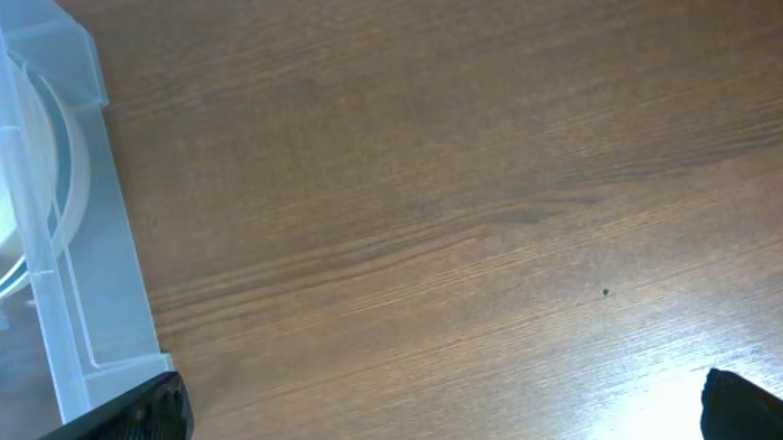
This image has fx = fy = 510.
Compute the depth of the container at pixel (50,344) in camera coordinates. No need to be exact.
The depth is 257 mm.

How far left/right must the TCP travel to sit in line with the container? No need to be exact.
198 mm to the left, roughly.

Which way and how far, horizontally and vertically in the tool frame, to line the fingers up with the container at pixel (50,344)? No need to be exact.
Shift 198 mm to the left and 96 mm down.

